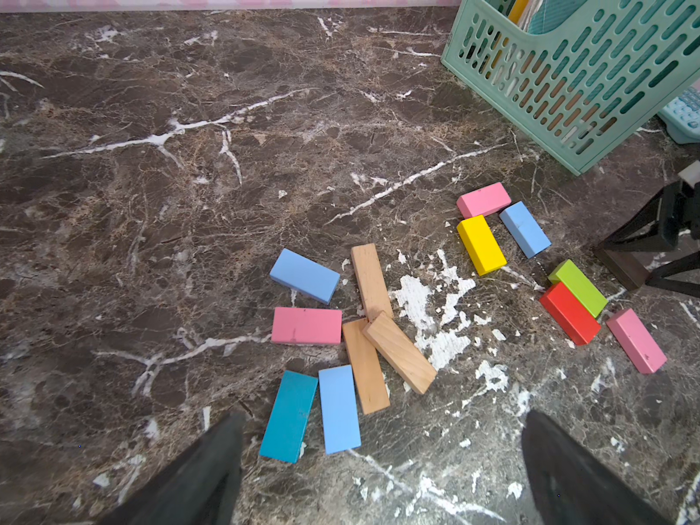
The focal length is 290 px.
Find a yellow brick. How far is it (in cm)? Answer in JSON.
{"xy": [474, 230], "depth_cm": 32.9}
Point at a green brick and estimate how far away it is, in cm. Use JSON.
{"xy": [567, 274], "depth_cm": 33.2}
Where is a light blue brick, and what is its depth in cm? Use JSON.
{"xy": [295, 272], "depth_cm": 28.1}
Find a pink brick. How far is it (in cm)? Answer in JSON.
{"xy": [637, 341], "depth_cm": 32.0}
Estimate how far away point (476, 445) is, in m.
0.267
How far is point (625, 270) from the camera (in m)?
0.353
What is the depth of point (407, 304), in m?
0.302
